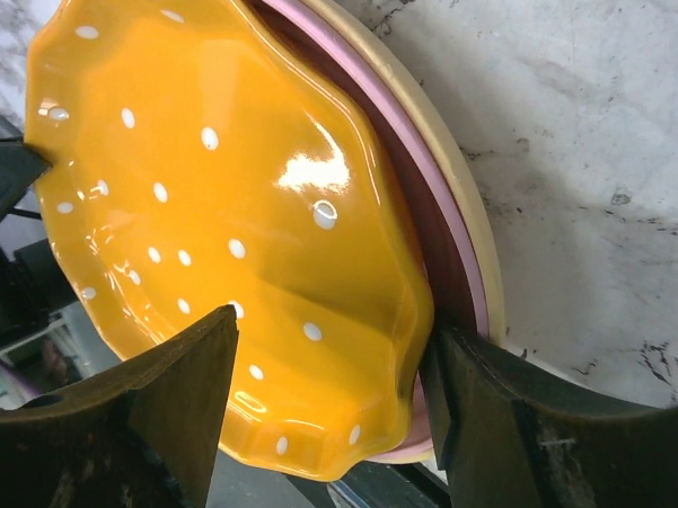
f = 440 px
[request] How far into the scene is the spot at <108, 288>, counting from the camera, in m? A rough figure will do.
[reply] 0.22 metres
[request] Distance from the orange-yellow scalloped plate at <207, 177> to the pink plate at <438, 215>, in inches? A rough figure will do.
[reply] 3 inches
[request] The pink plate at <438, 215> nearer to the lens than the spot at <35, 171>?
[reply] yes
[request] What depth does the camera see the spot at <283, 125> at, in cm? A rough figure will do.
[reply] 13 centimetres
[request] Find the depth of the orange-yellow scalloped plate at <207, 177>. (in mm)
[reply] 162 millimetres
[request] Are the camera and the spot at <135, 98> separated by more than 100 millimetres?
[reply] yes
